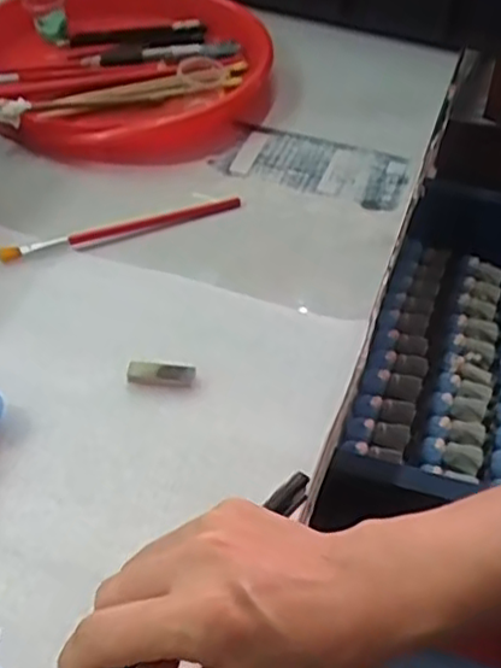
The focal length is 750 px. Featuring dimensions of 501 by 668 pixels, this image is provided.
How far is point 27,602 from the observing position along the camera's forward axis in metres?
0.333

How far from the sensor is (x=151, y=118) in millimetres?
624

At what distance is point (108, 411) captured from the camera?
410 mm

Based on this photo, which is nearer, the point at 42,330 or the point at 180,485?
the point at 180,485

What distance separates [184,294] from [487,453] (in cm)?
34.1

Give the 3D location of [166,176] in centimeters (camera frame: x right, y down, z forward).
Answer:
(-6.3, -11.9, 58.5)

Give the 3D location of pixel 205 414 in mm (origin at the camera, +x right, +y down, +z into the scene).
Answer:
(-24, 43, 407)

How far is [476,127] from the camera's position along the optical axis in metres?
1.466

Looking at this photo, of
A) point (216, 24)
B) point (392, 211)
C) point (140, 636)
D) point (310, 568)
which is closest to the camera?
point (140, 636)

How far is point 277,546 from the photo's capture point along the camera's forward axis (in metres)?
0.269

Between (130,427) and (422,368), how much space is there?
0.399 meters

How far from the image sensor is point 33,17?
71.0cm

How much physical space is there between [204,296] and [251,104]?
227 millimetres

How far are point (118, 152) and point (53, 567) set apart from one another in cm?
37.1

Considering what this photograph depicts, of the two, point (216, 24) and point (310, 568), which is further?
point (216, 24)

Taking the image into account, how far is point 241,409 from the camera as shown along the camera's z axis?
0.410m

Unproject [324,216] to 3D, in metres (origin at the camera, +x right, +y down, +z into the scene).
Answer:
(0.053, -0.084, 0.543)

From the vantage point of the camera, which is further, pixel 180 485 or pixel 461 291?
pixel 461 291

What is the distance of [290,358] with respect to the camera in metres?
0.435

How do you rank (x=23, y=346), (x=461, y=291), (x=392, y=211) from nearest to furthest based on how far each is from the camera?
(x=23, y=346)
(x=392, y=211)
(x=461, y=291)

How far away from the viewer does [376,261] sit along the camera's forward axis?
0.523 metres

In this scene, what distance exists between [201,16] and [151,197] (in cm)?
25.7

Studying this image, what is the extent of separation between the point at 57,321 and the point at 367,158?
10.92 inches
